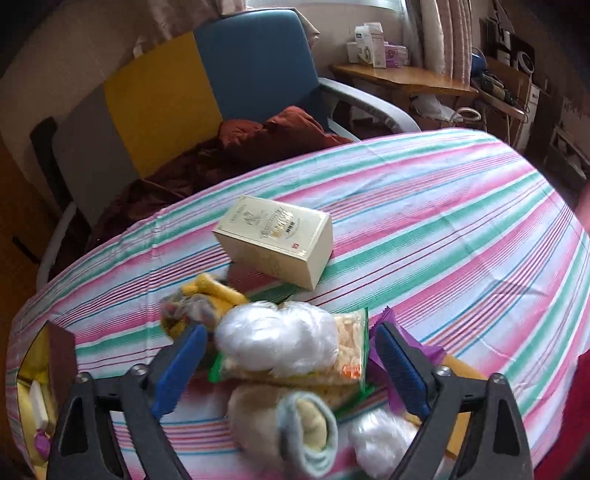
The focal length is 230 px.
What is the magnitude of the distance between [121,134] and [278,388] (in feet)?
2.993

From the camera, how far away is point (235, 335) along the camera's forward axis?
10.8cm

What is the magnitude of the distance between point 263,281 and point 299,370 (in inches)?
4.68

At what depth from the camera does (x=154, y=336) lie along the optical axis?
0.199 m

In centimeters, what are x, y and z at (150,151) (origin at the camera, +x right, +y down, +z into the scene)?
(-50.5, -38.6, 64.1)

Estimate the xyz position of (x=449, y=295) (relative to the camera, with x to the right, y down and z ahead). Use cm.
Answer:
(15.0, 3.5, 17.3)

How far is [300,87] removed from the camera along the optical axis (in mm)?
636

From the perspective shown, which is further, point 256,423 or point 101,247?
point 101,247

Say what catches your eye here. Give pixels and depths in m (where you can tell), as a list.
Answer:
- cream box (277, 240): 0.182 m
- rolled cream sock (295, 421): 0.091 m
- snack packet (350, 354): 0.133 m
- purple wrapper (434, 355): 0.129 m
- dark red container (62, 358)

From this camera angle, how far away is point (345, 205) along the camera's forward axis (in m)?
0.258

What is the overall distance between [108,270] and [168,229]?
5.03 inches

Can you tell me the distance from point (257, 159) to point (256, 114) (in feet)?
1.367

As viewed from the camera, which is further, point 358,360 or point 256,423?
point 358,360

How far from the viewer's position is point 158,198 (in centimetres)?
50.2

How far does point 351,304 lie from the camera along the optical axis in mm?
191

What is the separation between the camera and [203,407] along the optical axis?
0.504 feet

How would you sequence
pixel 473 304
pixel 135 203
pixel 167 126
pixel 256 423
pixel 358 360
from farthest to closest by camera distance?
pixel 167 126 → pixel 135 203 → pixel 473 304 → pixel 358 360 → pixel 256 423

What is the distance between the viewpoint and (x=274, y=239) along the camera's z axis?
182 mm
